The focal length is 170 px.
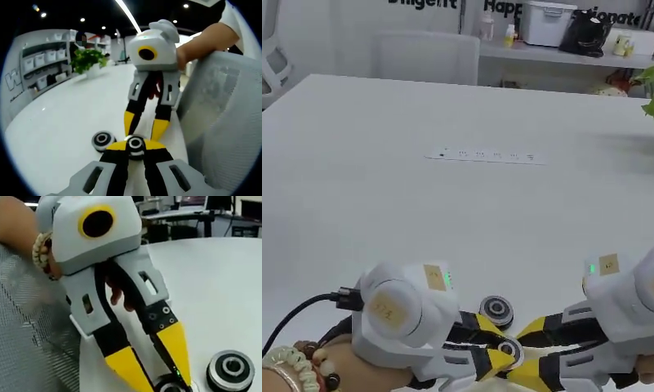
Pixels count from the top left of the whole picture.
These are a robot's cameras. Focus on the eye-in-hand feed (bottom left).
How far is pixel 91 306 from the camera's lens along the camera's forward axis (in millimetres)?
129

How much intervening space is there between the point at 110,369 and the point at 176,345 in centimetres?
8.4

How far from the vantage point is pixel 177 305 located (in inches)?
9.18

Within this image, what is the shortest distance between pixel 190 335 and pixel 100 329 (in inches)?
4.33

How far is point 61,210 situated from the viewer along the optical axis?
99mm

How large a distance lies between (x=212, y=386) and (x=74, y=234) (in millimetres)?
157

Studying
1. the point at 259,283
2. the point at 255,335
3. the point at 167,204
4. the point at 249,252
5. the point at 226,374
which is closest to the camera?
the point at 226,374

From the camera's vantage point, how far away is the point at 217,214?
2115mm

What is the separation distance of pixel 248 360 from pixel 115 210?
0.531 ft

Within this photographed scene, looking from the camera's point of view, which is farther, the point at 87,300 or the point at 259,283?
the point at 259,283

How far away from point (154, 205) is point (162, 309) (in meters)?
4.448

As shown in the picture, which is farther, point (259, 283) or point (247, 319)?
point (259, 283)

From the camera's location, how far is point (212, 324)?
0.185 meters

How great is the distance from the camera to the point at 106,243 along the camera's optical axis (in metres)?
0.117

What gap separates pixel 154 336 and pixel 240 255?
426mm

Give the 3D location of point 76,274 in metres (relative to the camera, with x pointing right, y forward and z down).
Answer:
(-0.045, 0.133, -0.017)

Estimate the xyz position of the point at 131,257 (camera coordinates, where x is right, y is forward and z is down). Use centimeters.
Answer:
(0.0, 14.0, -3.1)

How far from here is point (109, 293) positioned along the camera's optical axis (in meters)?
0.307

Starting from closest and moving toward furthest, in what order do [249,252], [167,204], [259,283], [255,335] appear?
1. [255,335]
2. [259,283]
3. [249,252]
4. [167,204]

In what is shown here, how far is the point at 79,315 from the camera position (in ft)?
0.406

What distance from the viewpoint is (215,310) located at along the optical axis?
0.206 meters

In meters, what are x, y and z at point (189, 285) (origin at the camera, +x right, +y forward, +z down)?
(0.101, 0.280, -0.017)

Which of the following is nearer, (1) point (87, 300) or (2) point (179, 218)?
(1) point (87, 300)
